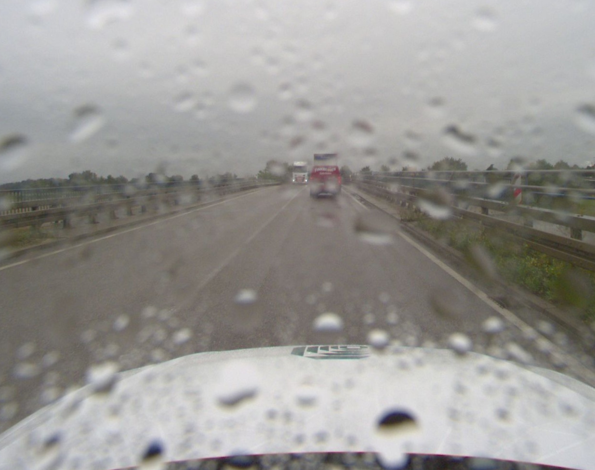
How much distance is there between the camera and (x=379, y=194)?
26.2m

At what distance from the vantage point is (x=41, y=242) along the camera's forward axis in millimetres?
10169

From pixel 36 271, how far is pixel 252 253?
349 cm

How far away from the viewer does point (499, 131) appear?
13659 millimetres

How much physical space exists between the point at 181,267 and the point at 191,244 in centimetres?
248

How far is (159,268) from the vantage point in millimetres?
7618

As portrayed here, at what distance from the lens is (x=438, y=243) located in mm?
9329

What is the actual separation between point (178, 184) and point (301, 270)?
18984 millimetres

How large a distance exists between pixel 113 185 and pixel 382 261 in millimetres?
12443

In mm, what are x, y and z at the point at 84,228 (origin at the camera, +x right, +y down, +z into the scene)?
(-5556, -227, 12655)

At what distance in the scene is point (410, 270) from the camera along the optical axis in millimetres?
6948

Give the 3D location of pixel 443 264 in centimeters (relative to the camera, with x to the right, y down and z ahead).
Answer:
(232, 45, 743)

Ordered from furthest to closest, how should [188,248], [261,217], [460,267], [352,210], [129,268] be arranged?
[352,210]
[261,217]
[188,248]
[460,267]
[129,268]

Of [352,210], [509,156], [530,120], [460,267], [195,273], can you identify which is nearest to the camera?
[195,273]

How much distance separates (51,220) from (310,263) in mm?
6985

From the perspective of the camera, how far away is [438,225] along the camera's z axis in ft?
33.5

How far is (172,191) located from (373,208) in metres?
10.7

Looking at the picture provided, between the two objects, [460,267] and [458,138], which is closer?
[460,267]

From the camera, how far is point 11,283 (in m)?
6.83

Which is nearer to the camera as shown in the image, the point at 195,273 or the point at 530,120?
the point at 195,273

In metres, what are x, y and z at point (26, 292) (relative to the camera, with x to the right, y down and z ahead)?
(-3.41, 0.68, 6.28)

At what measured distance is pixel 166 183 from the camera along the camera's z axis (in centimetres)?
2294

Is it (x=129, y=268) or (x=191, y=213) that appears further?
(x=191, y=213)
